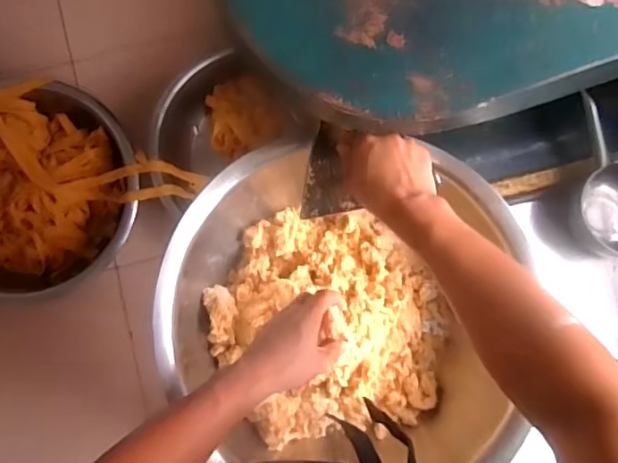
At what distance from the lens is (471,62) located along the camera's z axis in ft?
1.312

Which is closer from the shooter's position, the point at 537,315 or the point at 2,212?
the point at 537,315

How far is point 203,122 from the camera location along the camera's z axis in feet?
4.840

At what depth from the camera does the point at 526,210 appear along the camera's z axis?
1.103m

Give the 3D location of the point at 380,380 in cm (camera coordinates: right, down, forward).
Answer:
(9.4, 19.7, 78.0)

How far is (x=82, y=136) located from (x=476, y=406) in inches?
44.40

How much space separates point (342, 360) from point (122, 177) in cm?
84.6

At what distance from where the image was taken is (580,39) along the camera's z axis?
15.87 inches

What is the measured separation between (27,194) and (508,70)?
128.0 centimetres

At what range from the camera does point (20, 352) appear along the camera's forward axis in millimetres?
1677

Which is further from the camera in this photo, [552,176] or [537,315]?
[552,176]

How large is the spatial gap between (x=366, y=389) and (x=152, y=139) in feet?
2.792

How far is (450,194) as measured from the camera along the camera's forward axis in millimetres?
722

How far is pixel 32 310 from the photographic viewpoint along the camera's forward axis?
161.9cm

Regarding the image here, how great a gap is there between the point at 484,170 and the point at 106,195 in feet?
2.964

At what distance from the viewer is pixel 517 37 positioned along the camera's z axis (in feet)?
1.308

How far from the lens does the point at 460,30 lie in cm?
39.8

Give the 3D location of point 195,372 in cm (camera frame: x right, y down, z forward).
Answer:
(-14.3, 17.5, 71.1)

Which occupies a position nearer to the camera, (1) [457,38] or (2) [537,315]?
(1) [457,38]

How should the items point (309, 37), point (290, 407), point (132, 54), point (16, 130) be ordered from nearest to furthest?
point (309, 37) → point (290, 407) → point (16, 130) → point (132, 54)

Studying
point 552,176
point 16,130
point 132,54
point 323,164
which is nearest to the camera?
point 323,164

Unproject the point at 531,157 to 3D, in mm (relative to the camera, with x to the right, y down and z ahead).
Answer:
(394, -135, 1026)

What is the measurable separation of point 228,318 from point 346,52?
0.448 m
